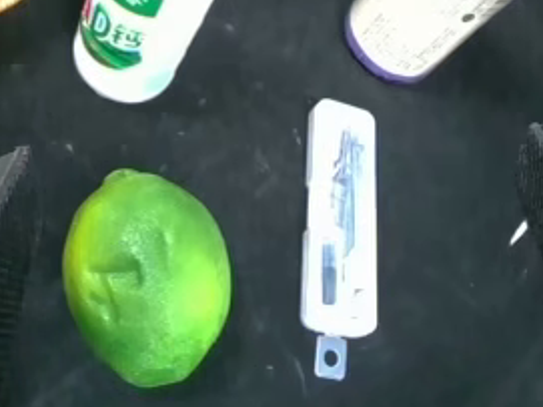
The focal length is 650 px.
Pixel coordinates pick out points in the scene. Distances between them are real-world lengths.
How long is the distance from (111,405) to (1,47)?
17.5 cm

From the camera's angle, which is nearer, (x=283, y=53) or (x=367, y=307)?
(x=367, y=307)

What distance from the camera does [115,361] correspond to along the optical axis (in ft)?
0.780

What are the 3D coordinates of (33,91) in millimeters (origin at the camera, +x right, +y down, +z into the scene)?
(-114, -54, 300)

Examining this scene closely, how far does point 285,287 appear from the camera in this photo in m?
0.319

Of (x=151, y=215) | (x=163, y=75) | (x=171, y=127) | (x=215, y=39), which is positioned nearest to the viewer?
(x=151, y=215)

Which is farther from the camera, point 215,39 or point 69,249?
point 215,39

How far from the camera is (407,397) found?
12.76 inches

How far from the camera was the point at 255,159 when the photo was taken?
13.34 inches

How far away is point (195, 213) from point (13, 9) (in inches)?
6.06

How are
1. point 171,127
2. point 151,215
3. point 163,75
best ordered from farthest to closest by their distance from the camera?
1. point 171,127
2. point 163,75
3. point 151,215

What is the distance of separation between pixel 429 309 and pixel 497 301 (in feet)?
0.156

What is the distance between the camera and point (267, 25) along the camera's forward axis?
376 mm

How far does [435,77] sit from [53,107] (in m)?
0.242

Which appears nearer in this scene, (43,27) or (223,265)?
(223,265)

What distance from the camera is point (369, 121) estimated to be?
1.204 ft

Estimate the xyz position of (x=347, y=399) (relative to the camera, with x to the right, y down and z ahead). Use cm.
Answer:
(3.5, 9.2, 31.1)

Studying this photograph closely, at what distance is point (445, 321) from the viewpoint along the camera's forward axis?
35.1 centimetres

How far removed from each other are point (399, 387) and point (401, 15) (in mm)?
197

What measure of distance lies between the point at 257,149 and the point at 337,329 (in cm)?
10.1

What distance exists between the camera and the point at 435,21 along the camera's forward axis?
0.351m

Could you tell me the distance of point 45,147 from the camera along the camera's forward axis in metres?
0.293

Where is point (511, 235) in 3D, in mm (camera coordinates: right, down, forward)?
(142, 19, 396)
